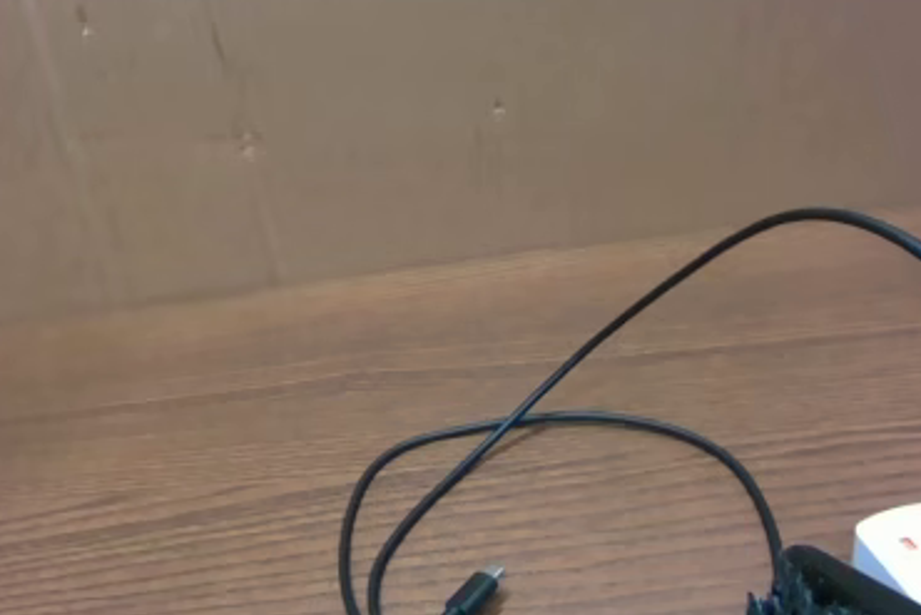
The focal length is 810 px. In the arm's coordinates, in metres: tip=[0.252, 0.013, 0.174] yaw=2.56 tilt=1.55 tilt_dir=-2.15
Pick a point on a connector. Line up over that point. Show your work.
Connector: at (476, 588)
Spot straight below the gripper: below the picture
Error right in the picture ≈ 0.006 m
Error up in the picture ≈ 0.166 m
Picture right, in the arm's axes = (cos(yaw), sin(yaw)) = (cos(2.56), sin(2.56)) = (-0.836, 0.549)
Picture up, in the arm's axes = (-sin(yaw), cos(yaw)) = (-0.549, -0.836)
Move = error right · picture right + error up · picture up = 0.006 · (-0.836, 0.549) + 0.166 · (-0.549, -0.836) = (-0.096, -0.135) m
Target = tip + move = (0.252, 0.013) + (-0.096, -0.135) = (0.156, -0.122) m
Length of the move = √((-0.096)² + (-0.135)²) = 0.166 m
Lined up before the move (within 0.02 m)? 0.166 ≥ 0.02, so no
